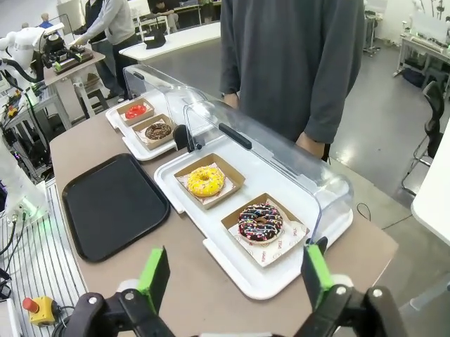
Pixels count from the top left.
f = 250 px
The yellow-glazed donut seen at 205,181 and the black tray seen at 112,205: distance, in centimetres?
27 centimetres
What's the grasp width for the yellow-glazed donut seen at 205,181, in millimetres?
88 millimetres
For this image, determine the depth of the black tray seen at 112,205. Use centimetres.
64 centimetres
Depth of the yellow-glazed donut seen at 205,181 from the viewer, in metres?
0.60 metres
